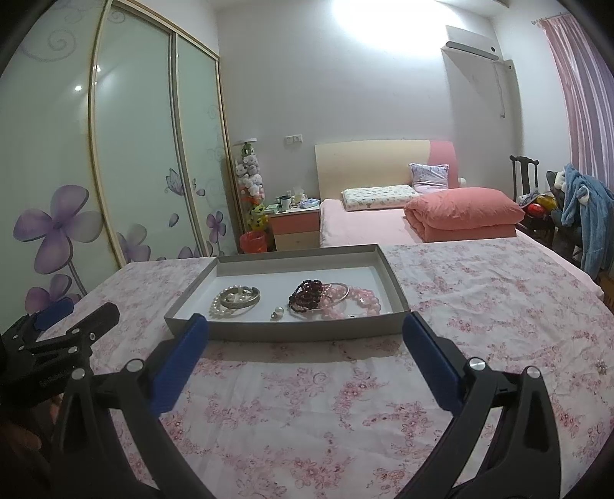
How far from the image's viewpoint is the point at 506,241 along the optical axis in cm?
42.5

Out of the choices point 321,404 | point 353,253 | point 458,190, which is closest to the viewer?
point 321,404

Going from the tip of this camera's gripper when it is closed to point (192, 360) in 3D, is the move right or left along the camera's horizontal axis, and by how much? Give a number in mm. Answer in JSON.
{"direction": "left", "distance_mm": 50}

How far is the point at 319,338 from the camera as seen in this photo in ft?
0.858

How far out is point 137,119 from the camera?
944 mm

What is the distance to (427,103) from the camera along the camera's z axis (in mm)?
1832

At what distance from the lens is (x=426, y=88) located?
5.795 ft

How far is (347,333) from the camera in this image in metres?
0.256

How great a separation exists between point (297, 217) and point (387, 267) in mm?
1764

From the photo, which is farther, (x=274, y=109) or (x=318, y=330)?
(x=274, y=109)

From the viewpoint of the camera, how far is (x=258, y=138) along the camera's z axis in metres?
2.142

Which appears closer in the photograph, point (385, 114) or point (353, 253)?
point (353, 253)

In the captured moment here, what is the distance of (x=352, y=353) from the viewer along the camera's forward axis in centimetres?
24.1

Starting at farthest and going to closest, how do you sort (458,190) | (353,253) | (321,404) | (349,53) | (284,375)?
(349,53), (458,190), (353,253), (284,375), (321,404)

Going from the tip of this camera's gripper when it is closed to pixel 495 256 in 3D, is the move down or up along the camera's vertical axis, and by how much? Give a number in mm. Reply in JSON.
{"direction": "up", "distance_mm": 24}

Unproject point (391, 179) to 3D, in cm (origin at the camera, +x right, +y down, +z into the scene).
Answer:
(83.0, -68.8, 211.0)

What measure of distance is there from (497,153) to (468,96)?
2.440 feet

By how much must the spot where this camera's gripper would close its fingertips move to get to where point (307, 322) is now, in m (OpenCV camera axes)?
(0.001, 0.043, 0.123)

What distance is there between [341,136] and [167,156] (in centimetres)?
156.5

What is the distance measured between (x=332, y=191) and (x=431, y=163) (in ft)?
3.492

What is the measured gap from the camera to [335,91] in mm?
1906

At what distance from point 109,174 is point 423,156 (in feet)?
8.159

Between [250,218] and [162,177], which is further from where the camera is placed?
[250,218]

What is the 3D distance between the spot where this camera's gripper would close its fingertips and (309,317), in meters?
0.188

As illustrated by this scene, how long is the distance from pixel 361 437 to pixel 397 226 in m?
1.450

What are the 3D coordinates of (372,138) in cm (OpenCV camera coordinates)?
(65.1, -108.8, 205.3)

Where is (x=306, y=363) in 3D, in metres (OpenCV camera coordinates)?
(0.001, 0.123, 0.237)
